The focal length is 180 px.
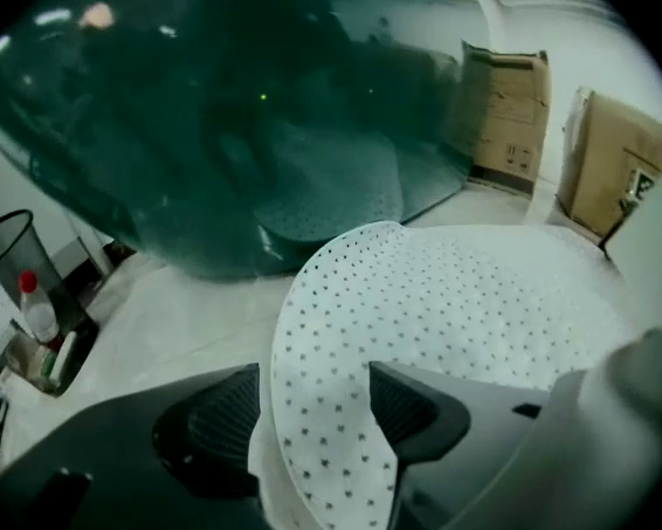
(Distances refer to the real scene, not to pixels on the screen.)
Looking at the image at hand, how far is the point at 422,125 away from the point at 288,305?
26.1 cm

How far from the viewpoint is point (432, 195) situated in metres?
0.307

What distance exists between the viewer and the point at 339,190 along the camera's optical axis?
165mm

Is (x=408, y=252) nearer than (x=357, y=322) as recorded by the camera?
No

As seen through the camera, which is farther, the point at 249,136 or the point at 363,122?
the point at 363,122

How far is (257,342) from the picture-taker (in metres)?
0.143

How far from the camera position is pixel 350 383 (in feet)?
0.376

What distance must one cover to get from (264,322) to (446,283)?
0.618 ft

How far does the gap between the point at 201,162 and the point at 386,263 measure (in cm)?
19.8

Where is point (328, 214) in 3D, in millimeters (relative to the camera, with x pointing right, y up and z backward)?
(-3, 51, -176)

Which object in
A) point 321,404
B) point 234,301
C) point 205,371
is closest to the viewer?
point 321,404

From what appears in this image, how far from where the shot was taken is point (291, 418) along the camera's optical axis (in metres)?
0.089

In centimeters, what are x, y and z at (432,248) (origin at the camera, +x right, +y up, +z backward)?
(13.3, 2.2, -21.8)

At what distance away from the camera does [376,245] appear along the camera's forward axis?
220mm

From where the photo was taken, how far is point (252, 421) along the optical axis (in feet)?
0.222

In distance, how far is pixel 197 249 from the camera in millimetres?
156

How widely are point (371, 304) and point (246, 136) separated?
16.4cm

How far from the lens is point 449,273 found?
0.585ft

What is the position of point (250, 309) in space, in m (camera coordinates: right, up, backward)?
(-0.087, -0.048, -0.177)

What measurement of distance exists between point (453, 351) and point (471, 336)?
2.4cm

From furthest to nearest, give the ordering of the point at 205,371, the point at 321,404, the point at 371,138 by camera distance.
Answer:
1. the point at 371,138
2. the point at 205,371
3. the point at 321,404

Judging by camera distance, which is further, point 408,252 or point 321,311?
point 408,252

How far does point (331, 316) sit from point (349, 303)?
21mm
